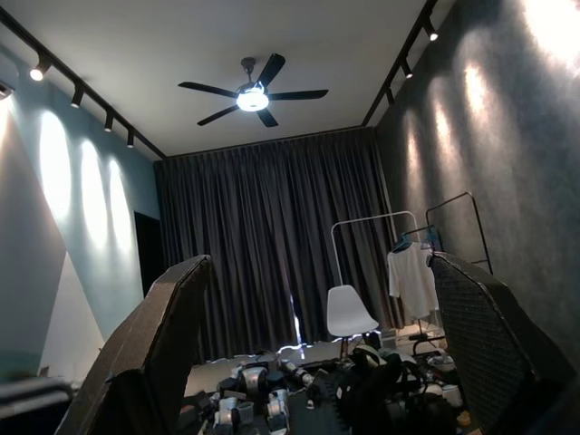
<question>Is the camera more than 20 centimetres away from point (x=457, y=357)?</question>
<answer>No.</answer>
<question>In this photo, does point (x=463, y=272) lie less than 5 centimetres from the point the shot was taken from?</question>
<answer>No.</answer>
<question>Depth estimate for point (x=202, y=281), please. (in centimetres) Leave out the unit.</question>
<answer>10.0</answer>
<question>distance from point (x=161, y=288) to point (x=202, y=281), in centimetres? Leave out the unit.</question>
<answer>1.8</answer>
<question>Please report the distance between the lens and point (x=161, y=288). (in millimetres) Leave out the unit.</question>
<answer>82</answer>
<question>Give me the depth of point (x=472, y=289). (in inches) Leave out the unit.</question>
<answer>3.6</answer>
